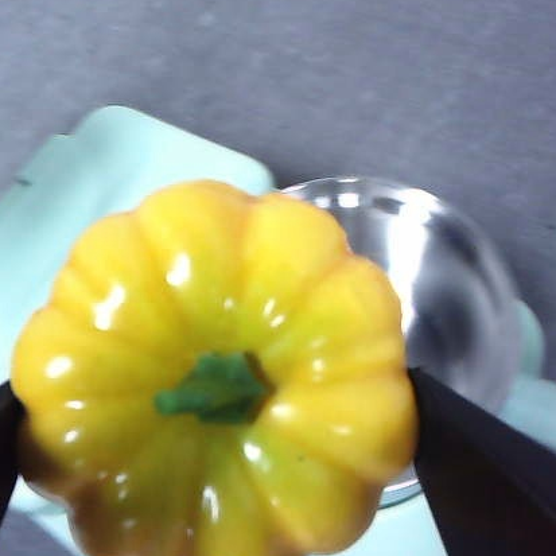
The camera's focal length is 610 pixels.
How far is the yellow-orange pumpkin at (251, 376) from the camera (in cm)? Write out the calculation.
Physical size ≈ 6.8 cm
Endpoints: (12, 376), (407, 376)
Size in pixels = 407 − 12 = 395 px
Depth = focal length × physical size ÷ size in pixels = 610 × 6.8 ÷ 395 = 10.5 cm
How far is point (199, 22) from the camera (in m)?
0.616
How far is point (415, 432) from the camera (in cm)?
10.7
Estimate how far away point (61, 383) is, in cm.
9.7
